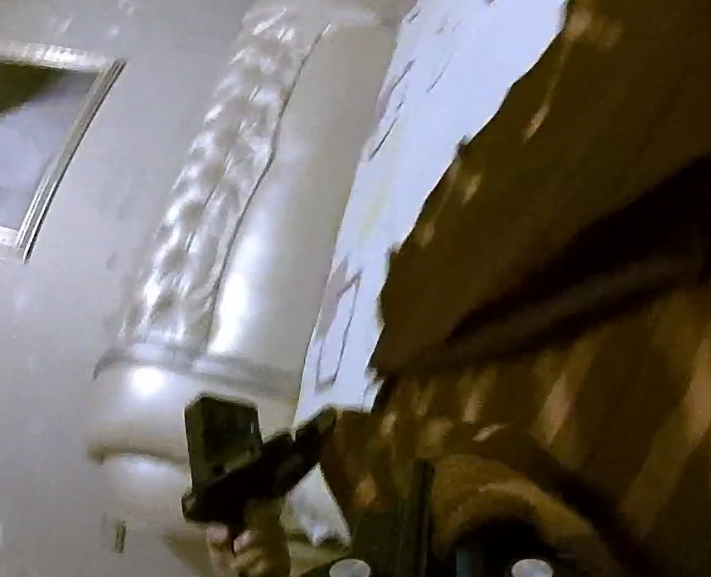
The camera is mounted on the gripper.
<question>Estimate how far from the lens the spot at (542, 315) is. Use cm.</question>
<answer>20.4</answer>
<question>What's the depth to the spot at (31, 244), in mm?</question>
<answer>1423</answer>
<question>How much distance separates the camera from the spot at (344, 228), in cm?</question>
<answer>121.4</answer>
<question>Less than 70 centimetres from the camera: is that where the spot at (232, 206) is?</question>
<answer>no</answer>
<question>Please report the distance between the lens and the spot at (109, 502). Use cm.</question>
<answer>109.3</answer>
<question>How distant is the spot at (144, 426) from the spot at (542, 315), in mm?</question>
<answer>1095</answer>
